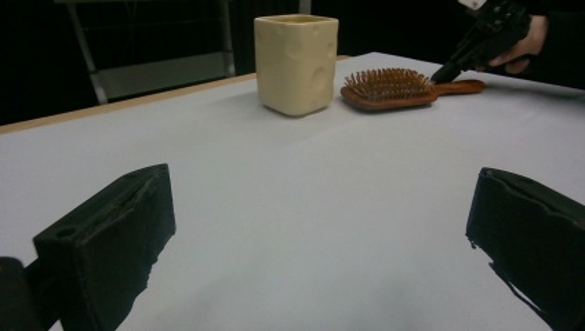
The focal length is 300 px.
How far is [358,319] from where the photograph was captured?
0.513 feet

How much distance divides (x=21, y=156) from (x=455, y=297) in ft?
1.296

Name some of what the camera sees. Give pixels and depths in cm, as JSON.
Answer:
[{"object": "cup", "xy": [297, 62], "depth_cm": 34.1}, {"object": "brush", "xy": [387, 86], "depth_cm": 40.0}]

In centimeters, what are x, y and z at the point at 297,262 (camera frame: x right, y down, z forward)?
(0.3, 6.1, 18.7)

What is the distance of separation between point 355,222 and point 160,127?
0.261 meters

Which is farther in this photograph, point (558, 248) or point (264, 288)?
point (264, 288)

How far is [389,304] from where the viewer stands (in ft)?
0.537

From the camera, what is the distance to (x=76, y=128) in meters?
0.353

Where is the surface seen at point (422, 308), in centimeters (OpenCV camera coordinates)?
(7.1, 7.7, 16.2)

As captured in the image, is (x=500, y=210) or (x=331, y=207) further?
(x=331, y=207)

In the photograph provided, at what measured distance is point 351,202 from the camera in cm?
23.9

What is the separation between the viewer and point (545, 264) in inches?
2.69

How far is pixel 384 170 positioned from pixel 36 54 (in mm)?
1750

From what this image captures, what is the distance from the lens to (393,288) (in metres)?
0.172

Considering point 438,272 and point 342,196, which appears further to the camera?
point 342,196

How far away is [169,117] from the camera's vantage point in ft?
1.253

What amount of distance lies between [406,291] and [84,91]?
6.101 feet

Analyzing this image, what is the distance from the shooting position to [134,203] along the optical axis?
69 millimetres
